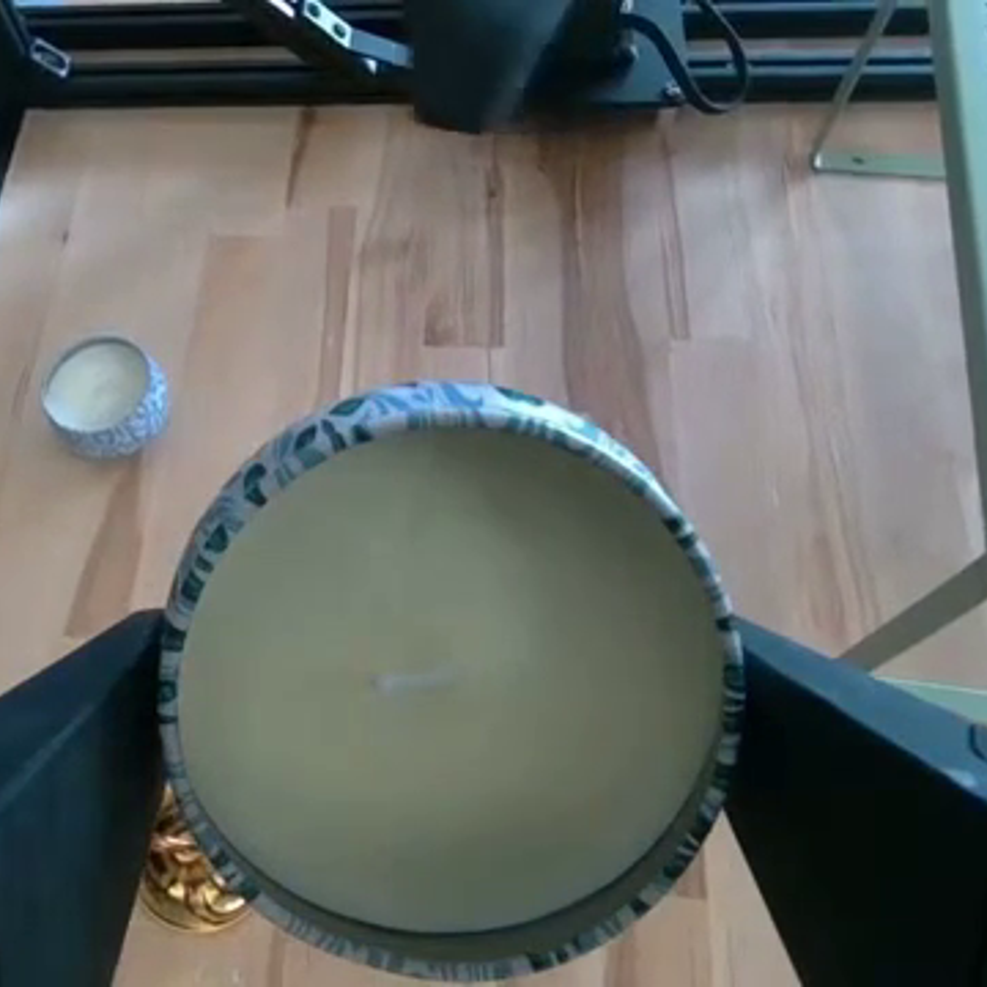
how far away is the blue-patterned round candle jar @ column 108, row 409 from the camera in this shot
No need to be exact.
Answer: 46 cm
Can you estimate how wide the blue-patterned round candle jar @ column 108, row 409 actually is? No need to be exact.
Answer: 6 cm
